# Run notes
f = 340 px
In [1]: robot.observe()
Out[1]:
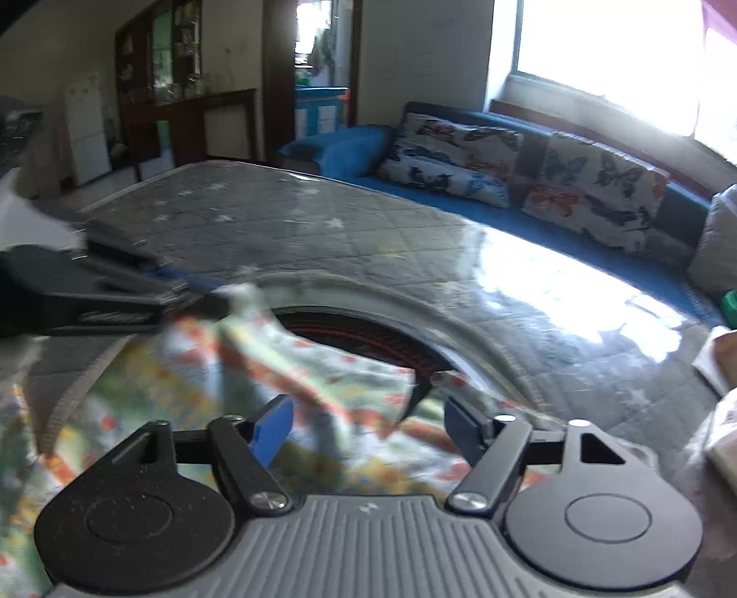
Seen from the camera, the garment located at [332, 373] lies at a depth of 0.2 metres.
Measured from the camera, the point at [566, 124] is 1.4 metres away.
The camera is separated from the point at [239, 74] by 2.1 metres.
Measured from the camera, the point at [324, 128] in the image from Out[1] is 3.1 metres away.
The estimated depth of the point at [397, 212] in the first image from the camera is 0.4 metres.
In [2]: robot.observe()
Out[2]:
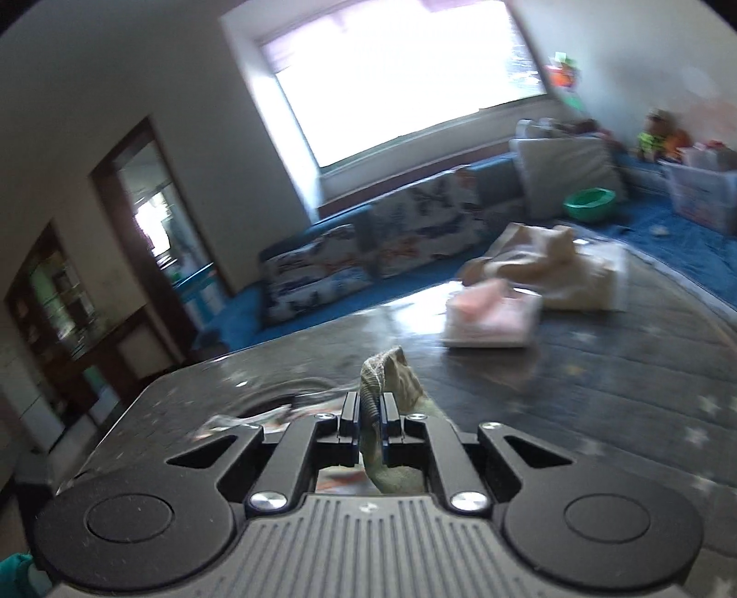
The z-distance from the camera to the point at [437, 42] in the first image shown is 1.4 metres.
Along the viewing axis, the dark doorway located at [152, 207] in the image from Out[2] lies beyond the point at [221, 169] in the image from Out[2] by 1.4 metres.
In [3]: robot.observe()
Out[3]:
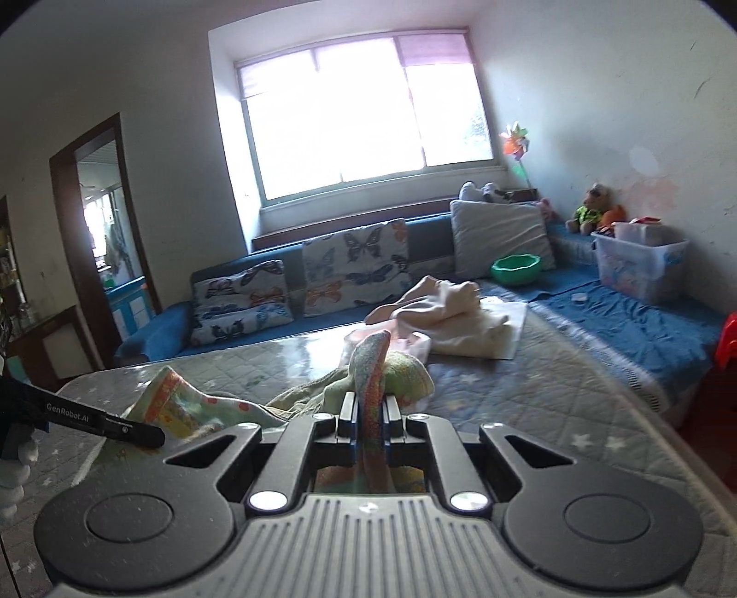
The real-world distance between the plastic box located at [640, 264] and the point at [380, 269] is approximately 1.3 metres.
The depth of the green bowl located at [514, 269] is 1.5 metres.
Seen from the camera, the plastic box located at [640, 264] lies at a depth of 1.1 metres.
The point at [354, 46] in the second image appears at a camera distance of 2.1 metres.
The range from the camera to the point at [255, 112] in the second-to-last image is 1.8 metres.
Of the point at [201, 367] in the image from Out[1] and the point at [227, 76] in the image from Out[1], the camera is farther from the point at [227, 76] in the image from Out[1].
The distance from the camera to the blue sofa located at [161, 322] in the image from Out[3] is 1.6 metres.
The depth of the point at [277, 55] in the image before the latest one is 2.2 metres.
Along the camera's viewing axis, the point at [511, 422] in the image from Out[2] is 0.3 metres out.
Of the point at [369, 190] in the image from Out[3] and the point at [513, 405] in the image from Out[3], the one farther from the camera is the point at [369, 190] in the image from Out[3].
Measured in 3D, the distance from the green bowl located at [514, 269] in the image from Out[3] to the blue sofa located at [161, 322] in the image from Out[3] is 1.9 metres.
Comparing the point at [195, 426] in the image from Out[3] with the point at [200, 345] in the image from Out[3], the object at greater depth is the point at [200, 345] in the image from Out[3].
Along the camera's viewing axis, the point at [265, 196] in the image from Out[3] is 2.7 metres out.
